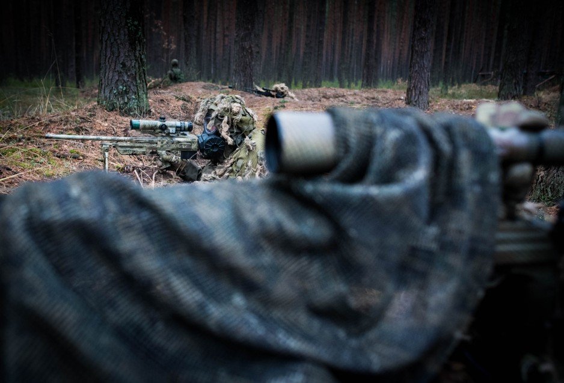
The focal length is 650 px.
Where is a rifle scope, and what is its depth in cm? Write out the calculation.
Pixel: (161, 125)
Opposite edges: (129, 124), (192, 127)
Size in the image = √((192 − 129)² + (127 − 124)²) = 63 px
True size ≈ 34.0 cm
Depth = focal length × true size / size in the image = 650 × 34.0 / 63 = 350.8 cm
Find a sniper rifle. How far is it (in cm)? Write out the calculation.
Pixel: (159, 140)
Opposite edges: (45, 136), (223, 142)
Size in the image = √((223 − 45)² + (142 − 136)²) = 178 px
True size ≈ 97.0 cm
Depth = focal length × true size / size in the image = 650 × 97.0 / 178 = 354.2 cm
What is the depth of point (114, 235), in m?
1.546
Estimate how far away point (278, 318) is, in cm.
154.3
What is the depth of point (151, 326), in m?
1.537
